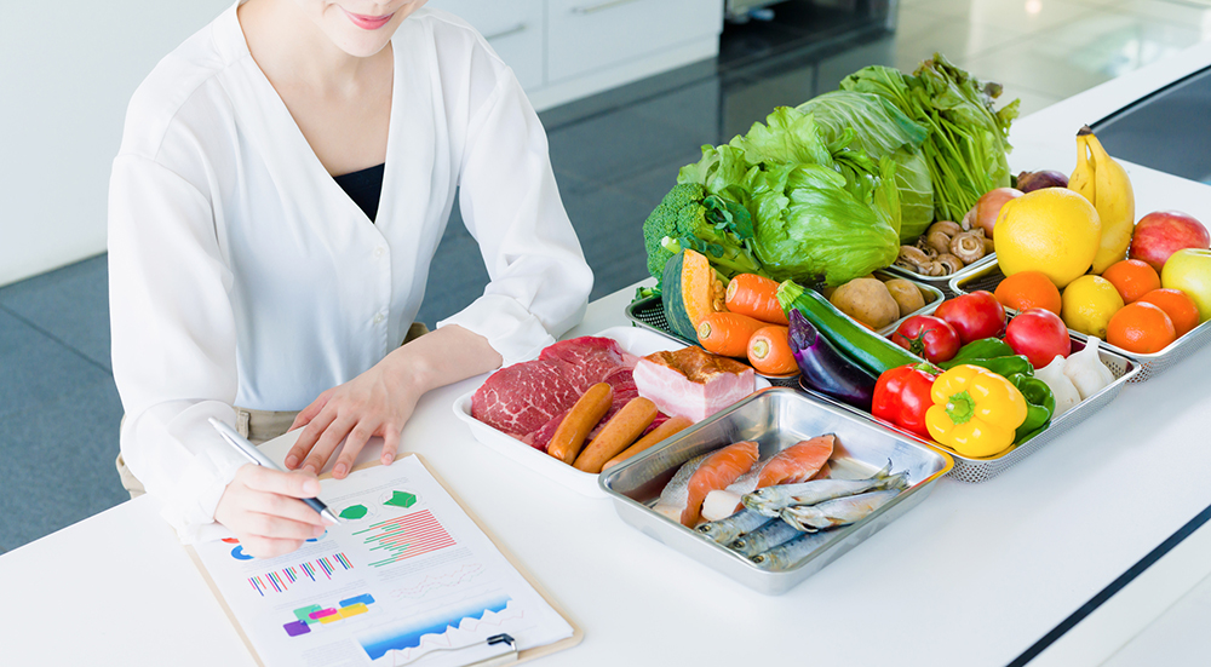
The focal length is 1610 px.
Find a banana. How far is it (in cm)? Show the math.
Pixel: (1105, 197)
Endpoints: (1086, 125), (1119, 259)
Size in the image = √((1119 − 1086)² + (259 − 125)²) = 138 px
Real size ≈ 14.4 cm
Distance from the camera = focal length × real size / size in the image = 1610 × 14.4 / 138 = 168.0 cm
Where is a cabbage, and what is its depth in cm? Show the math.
Pixel: (881, 143)
Endpoints: (836, 91), (933, 220)
Size in the image = √((933 − 836)² + (220 − 91)²) = 161 px
Real size ≈ 17.9 cm
Distance from the camera = focal length × real size / size in the image = 1610 × 17.9 / 161 = 179.0 cm
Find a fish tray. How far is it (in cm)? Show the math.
Pixel: (773, 436)
Endpoints: (610, 496), (950, 458)
Size in the image = √((950 − 610)² + (496 − 458)²) = 342 px
Real size ≈ 29.1 cm
Distance from the camera = focal length × real size / size in the image = 1610 × 29.1 / 342 = 137.0 cm
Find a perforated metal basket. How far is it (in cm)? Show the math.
Pixel: (1037, 442)
Endpoints: (811, 396), (1138, 372)
Size in the image = √((1138 − 811)² + (396 − 372)²) = 328 px
Real size ≈ 28.8 cm
Distance from the camera = focal length × real size / size in the image = 1610 × 28.8 / 328 = 141.4 cm
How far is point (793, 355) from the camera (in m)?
1.46
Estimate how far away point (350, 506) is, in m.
1.36
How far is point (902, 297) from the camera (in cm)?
160.1
